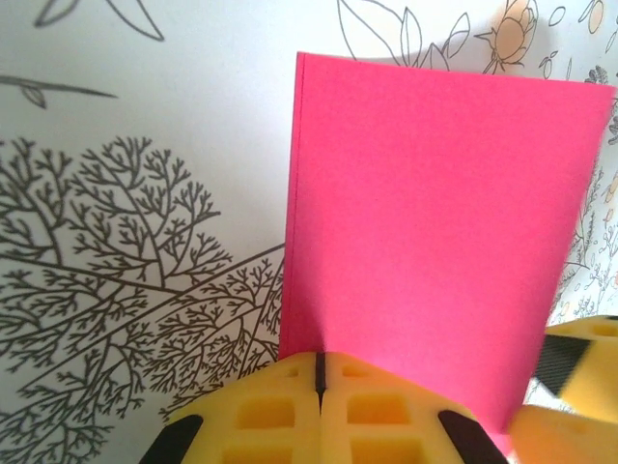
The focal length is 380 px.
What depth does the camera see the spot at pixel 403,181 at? 8.5 centimeters.
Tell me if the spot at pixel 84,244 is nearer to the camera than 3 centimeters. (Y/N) N.
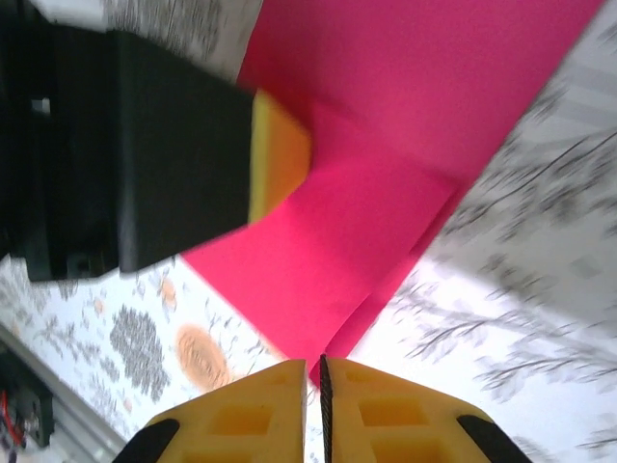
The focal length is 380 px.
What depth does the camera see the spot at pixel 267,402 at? 6.9 centimeters.
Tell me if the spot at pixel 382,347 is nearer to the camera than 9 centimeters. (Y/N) N.
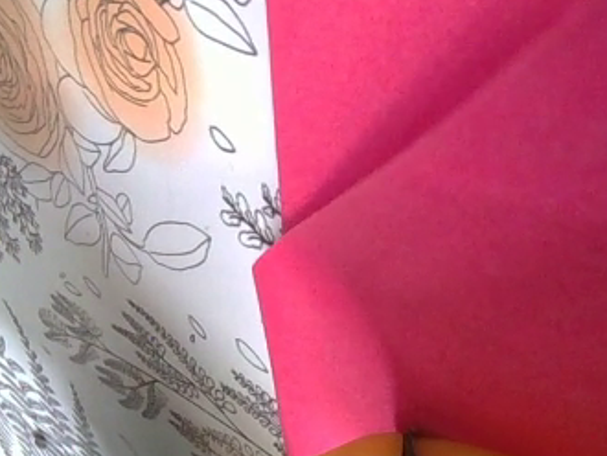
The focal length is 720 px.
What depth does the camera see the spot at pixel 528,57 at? 5.9 centimeters.
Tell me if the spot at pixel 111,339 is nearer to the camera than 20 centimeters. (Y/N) Y.
